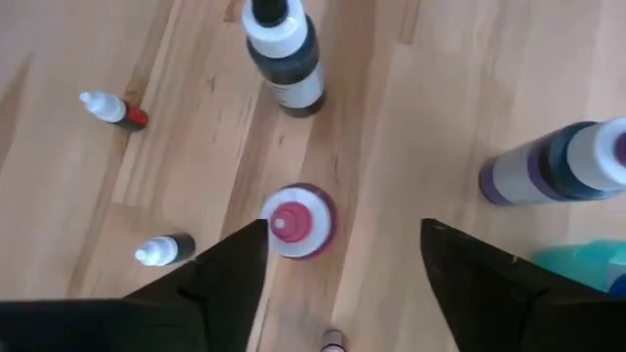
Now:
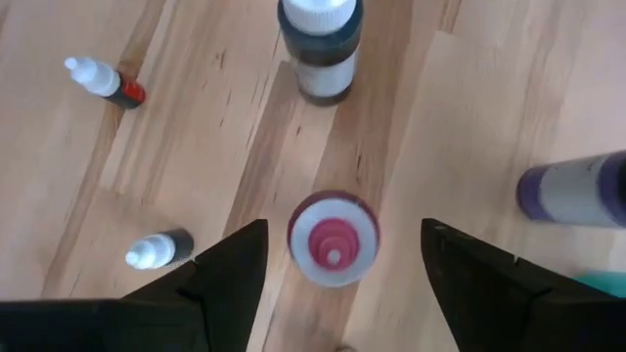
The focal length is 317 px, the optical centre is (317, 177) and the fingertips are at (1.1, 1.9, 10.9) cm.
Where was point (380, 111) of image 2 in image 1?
[351, 118]
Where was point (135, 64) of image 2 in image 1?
[138, 93]
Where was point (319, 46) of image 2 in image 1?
[283, 67]
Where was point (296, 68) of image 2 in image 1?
[271, 87]
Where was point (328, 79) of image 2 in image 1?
[297, 94]
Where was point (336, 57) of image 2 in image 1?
[299, 75]
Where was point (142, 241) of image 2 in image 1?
[149, 241]
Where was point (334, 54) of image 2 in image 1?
[297, 73]
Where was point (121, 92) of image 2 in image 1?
[127, 118]
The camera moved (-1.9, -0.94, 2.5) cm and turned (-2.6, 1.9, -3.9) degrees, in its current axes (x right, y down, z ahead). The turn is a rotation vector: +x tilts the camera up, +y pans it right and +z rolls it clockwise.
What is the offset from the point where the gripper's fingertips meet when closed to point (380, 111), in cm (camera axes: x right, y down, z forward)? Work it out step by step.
In image 1: (351, 118)
Lens distortion: small
Corrected for the turn = (351, 118) rotated by (2.6, -1.9, 3.9) degrees = (345, 105)
Disparity in x = 345 − 380 = -35 px
Pixels from centre = 345 − 317 = 28 px
Depth = (focal length × move right − pixels from centre × move ahead) / disparity = (317 × (-1.9) − 28 × 2.5) / (-35) = (-602.3 − 70) / (-35) = -672.3 / (-35) = 19.2 cm
Right of the camera = (x − centre x) × depth / focal length = (380 − 317) × 19.2 / 317 = 3.8 cm
Down from the camera = (y − centre y) × depth / focal length = (111 − 177) × 19.2 / 317 = -4.0 cm
Offset = (right, down, depth) − fingertips = (3.8, -4.0, 19.2) − (1.1, 1.9, 10.9) = (2.7, -5.9, 8.3) cm
Is that point where the fingertips would close? no
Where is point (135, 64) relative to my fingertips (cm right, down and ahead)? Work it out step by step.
In image 1: (138, 93)
Lens distortion: small
Corrected for the turn = (138, 93) rotated by (2.6, -1.9, 3.9) degrees = (128, 63)
Disparity in x = 128 − 135 = -7 px, too small to triangulate
Depth ≈ 20.8 cm
Right of the camera ≈ -12.1 cm
Down from the camera ≈ -7.5 cm
Offset = (right, down, depth) − fingertips = (-12.1, -7.5, 20.8) − (1.1, 1.9, 10.9) = (-13.2, -9.4, 9.9) cm
Is that point where the fingertips would close? no
